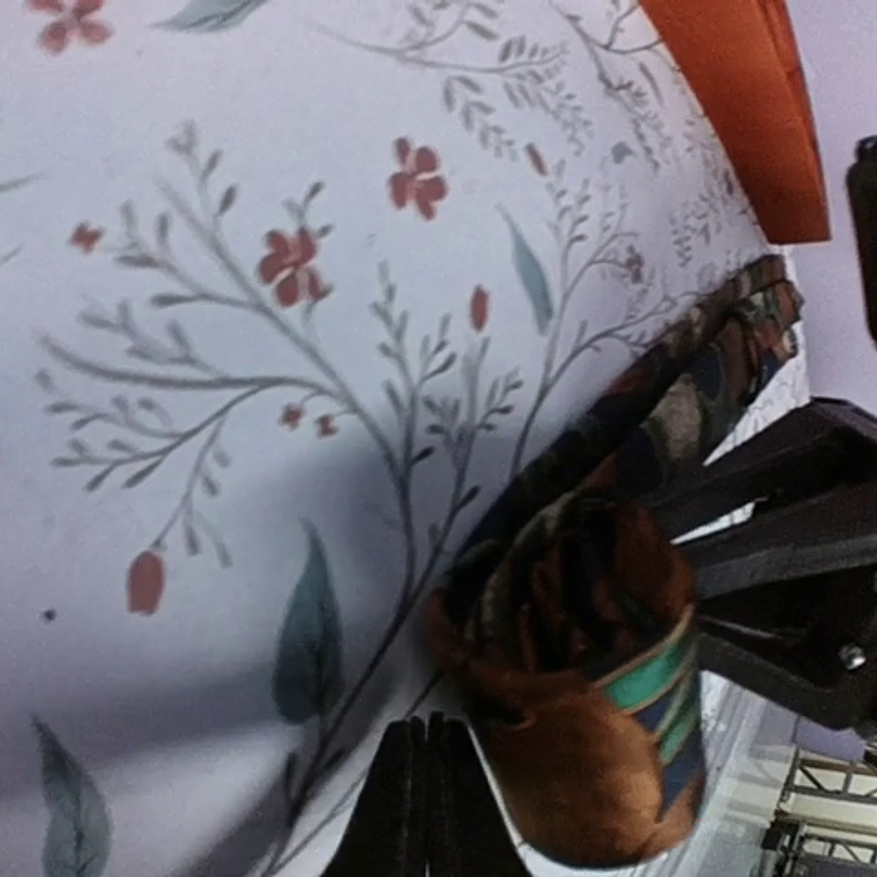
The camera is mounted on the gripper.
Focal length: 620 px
What does the arm have to do, in the gripper's frame, to bring its fingertips to the fabric located at column 563, row 629 (inches)? Leave out the unit. Positive means right and up and forward.

(+0.9, +0.6, +0.4)

